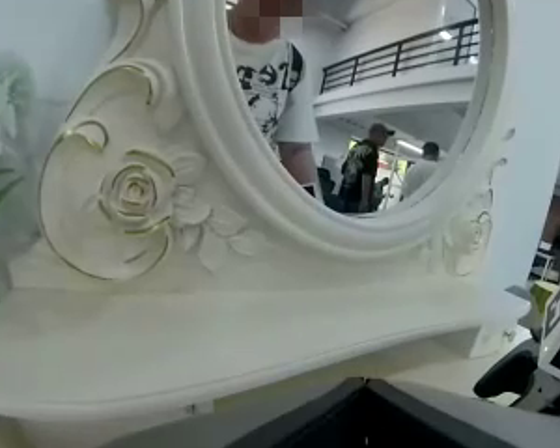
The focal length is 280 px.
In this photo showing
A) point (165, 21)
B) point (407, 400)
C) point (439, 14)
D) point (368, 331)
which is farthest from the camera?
point (439, 14)

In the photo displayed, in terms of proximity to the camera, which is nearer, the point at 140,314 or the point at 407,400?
the point at 407,400

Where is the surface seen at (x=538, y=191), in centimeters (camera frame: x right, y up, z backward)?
(75.2, 11.5, -61.0)

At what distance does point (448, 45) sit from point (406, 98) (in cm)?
98.3

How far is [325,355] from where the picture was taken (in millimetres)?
217

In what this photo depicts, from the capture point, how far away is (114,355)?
0.600 feet

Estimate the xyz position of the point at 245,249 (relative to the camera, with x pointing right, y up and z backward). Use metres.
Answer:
(-0.036, -0.026, -0.298)

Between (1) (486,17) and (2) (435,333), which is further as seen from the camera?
(1) (486,17)

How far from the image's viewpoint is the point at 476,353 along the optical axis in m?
0.351

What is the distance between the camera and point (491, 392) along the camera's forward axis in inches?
8.80

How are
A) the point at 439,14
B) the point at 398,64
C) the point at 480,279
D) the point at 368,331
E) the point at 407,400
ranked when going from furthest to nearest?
the point at 398,64 → the point at 439,14 → the point at 480,279 → the point at 368,331 → the point at 407,400

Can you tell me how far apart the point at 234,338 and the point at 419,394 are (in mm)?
173

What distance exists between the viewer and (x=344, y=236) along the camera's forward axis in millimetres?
323

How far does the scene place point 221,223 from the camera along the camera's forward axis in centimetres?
28.2

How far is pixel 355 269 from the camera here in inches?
13.93

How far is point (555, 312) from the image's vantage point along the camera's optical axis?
150mm

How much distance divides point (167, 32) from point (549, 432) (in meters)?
0.321

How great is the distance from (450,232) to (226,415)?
0.454 meters

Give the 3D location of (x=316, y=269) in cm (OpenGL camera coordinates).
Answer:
(4.2, -5.5, -33.4)

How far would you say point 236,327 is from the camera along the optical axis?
243 millimetres

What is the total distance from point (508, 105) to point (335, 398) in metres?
0.559

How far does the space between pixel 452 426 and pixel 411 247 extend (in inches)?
13.86

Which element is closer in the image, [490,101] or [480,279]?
[490,101]
